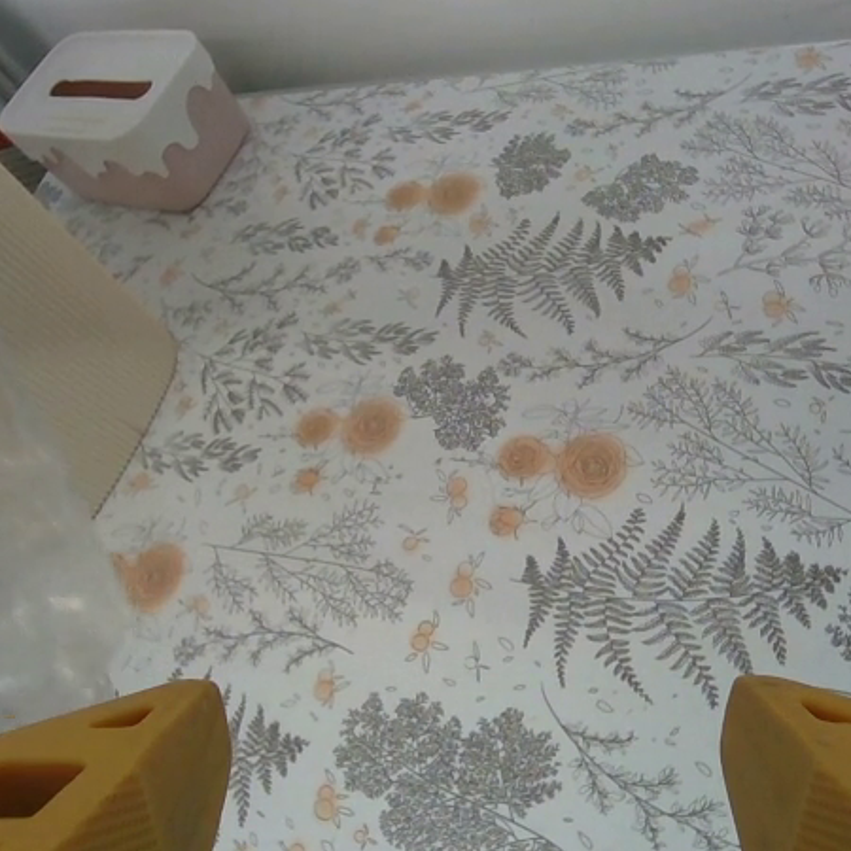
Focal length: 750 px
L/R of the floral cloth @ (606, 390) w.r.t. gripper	Right.
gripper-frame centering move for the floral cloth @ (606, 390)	Right 8 cm / down 9 cm.
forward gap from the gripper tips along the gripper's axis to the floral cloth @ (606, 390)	34 cm.
